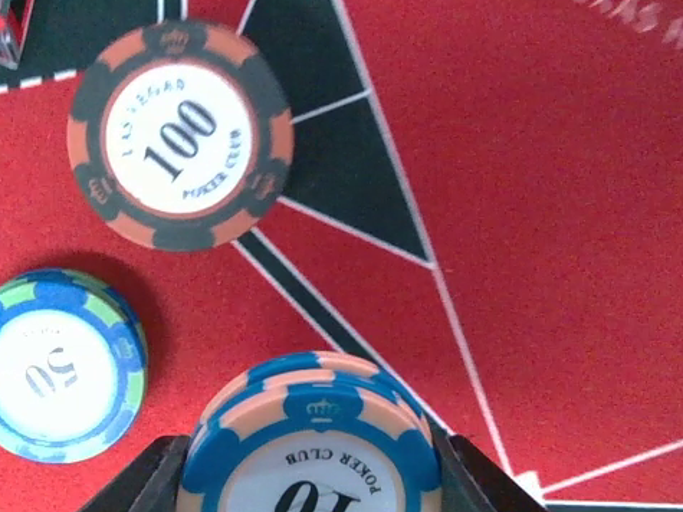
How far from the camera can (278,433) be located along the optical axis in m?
0.077

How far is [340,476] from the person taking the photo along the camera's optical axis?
8.0 cm

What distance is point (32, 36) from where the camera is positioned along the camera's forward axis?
4.54 inches

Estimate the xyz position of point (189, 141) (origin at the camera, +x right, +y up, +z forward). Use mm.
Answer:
(-27, 20, 97)

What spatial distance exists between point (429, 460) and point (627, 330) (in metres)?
0.073

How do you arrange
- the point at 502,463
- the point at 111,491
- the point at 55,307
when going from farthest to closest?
1. the point at 502,463
2. the point at 55,307
3. the point at 111,491

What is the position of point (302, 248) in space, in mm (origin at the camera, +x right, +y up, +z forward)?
(-9, 2, 124)

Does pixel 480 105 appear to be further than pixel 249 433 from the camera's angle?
Yes

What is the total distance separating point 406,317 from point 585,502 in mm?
63

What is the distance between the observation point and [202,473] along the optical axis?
0.250 ft

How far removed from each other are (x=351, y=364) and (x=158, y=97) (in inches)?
2.22

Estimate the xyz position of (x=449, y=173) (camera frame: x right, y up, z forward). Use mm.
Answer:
(23, 18, 125)

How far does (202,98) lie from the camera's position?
3.80 inches

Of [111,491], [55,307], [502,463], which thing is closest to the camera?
[111,491]

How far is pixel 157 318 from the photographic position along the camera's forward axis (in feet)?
0.406

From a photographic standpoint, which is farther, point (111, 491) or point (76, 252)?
point (76, 252)

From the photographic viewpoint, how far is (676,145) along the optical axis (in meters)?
0.128

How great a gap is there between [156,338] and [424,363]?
61 millimetres

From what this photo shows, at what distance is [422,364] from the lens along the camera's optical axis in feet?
0.424

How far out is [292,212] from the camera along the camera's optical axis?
0.405 feet

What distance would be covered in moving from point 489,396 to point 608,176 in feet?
0.183

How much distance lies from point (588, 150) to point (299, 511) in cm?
9.7

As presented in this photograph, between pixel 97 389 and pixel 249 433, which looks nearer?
pixel 249 433
